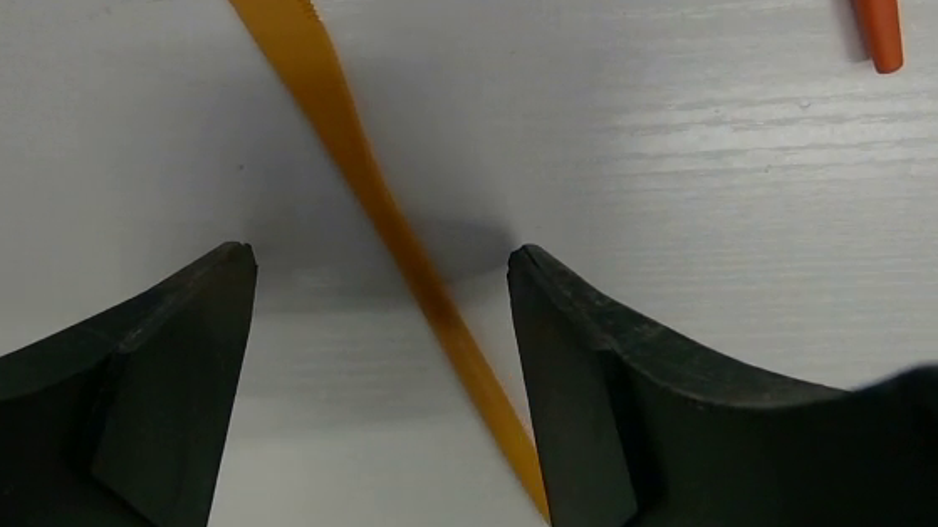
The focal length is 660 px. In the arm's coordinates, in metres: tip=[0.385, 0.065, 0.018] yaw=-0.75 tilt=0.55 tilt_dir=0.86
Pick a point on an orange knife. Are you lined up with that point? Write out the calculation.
Orange knife: at (286, 14)
Going straight down, the gripper lands at: (381, 236)
Offset right in the picture ≈ -0.019 m
Offset up in the picture ≈ 0.051 m
Picture right, in the arm's axes = (cos(yaw), sin(yaw)) = (cos(-0.75), sin(-0.75)) = (0.732, -0.682)
Picture up, in the arm's axes = (-sin(yaw), cos(yaw)) = (0.682, 0.732)
Move = offset right × picture right + offset up × picture up = -0.019 × (0.732, -0.682) + 0.051 × (0.682, 0.732) = (0.021, 0.050) m
New position = tip + move = (0.385, 0.065) + (0.021, 0.050) = (0.406, 0.115) m
Distance to move = √(0.021² + 0.050²) = 0.054 m
Lined up (within 0.02 m)? 0.054 ≥ 0.02, so no
